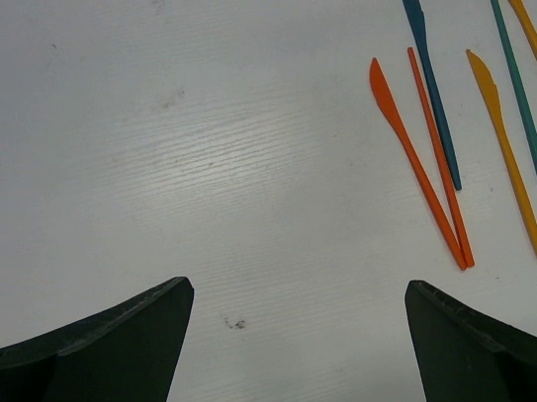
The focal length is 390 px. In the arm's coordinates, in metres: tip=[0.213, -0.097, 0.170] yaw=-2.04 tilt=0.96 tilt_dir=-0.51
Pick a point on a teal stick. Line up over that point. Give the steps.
Teal stick: pixel (526, 114)
Going straight down, the gripper lands at: (292, 279)
Offset right in the image ~ 0.191 m
Offset up in the image ~ 0.137 m
Image right, in the arm's axes = (cos(yaw), sin(yaw)) = (cos(-2.04), sin(-2.04)) = (-0.452, -0.892)
Image up, in the arm's axes = (-sin(yaw), cos(yaw)) = (0.892, -0.452)
Move = offset right * image right + offset up * image up = 0.191 * (-0.452, -0.892) + 0.137 * (0.892, -0.452) = (0.036, -0.232) m
New position = tip + move = (0.213, -0.097) + (0.036, -0.232) = (0.249, -0.329) m
Distance to move = sqrt(0.036**2 + (-0.232)**2) = 0.235 m
Lined up before the move (within 0.02 m)? 0.235 >= 0.02, so no
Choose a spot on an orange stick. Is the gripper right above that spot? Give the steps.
Orange stick: pixel (381, 91)
Going straight down, the gripper lands at: (292, 279)
Offset right in the image ~ 0.069 m
Offset up in the image ~ 0.153 m
Image right, in the arm's axes = (cos(yaw), sin(yaw)) = (cos(-2.04), sin(-2.04)) = (-0.452, -0.892)
Image up, in the arm's axes = (-sin(yaw), cos(yaw)) = (0.892, -0.452)
Move = offset right * image right + offset up * image up = 0.069 * (-0.452, -0.892) + 0.153 * (0.892, -0.452) = (0.105, -0.131) m
New position = tip + move = (0.213, -0.097) + (0.105, -0.131) = (0.318, -0.228) m
Distance to move = sqrt(0.105**2 + (-0.131)**2) = 0.168 m
Lined up (within 0.02 m)? 0.168 >= 0.02, so no
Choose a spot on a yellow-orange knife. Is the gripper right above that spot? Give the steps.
Yellow-orange knife: pixel (482, 74)
Going straight down, the gripper lands at: (292, 279)
Offset right in the image ~ 0.155 m
Offset up in the image ~ 0.170 m
Image right, in the arm's axes = (cos(yaw), sin(yaw)) = (cos(-2.04), sin(-2.04)) = (-0.452, -0.892)
Image up, in the arm's axes = (-sin(yaw), cos(yaw)) = (0.892, -0.452)
Move = offset right * image right + offset up * image up = 0.155 * (-0.452, -0.892) + 0.170 * (0.892, -0.452) = (0.082, -0.215) m
New position = tip + move = (0.213, -0.097) + (0.082, -0.215) = (0.295, -0.312) m
Distance to move = sqrt(0.082**2 + (-0.215)**2) = 0.230 m
Lined up (within 0.02 m)? 0.230 >= 0.02, so no
